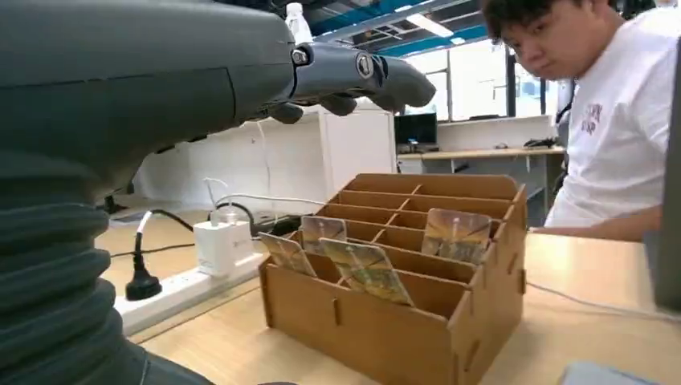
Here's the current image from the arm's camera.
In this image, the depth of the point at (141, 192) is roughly 1.481 m.
